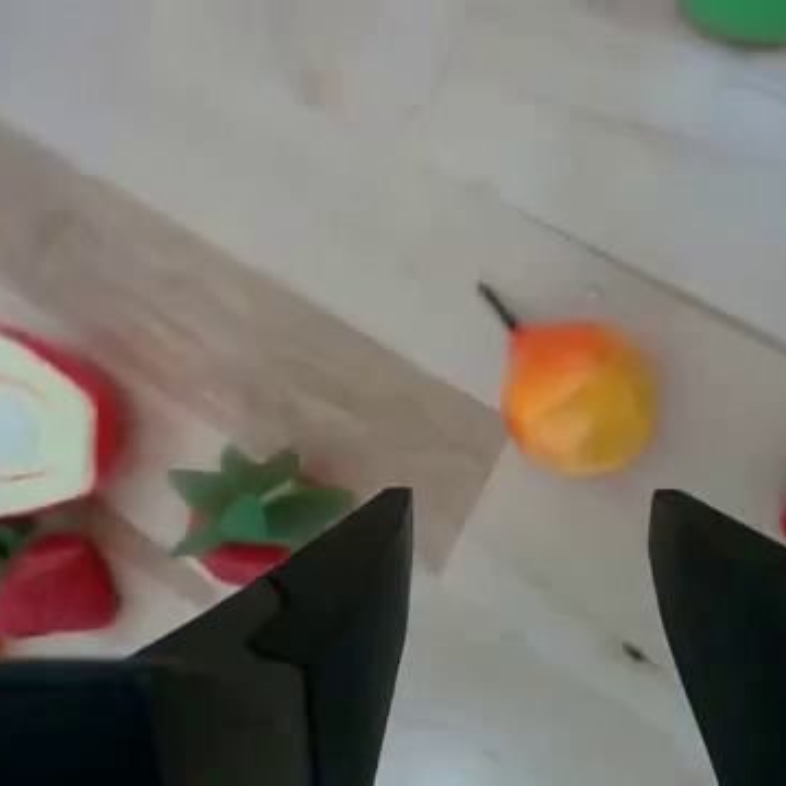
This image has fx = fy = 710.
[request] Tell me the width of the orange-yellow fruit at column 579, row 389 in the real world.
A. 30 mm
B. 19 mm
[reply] A.
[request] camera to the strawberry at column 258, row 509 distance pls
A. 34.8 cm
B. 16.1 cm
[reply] B.
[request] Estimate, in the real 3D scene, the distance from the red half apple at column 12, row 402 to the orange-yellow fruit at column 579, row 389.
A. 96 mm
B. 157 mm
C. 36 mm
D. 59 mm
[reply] B.
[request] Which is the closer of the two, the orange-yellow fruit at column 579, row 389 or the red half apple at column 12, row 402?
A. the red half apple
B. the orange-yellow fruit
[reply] B.
